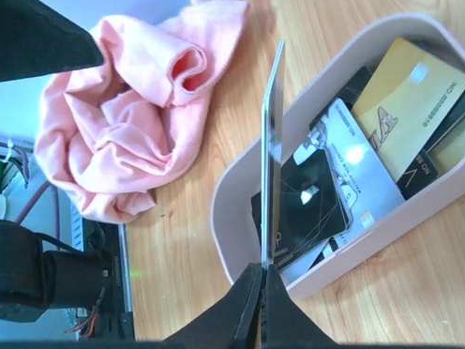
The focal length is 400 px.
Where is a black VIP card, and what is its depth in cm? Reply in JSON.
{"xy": [310, 206], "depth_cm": 26.1}
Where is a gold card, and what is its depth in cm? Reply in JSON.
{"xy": [412, 90], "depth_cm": 21.6}
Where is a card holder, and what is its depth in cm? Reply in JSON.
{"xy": [233, 230], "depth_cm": 30.1}
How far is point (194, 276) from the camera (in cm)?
36.8
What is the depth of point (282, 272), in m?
0.279
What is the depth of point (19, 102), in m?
0.605
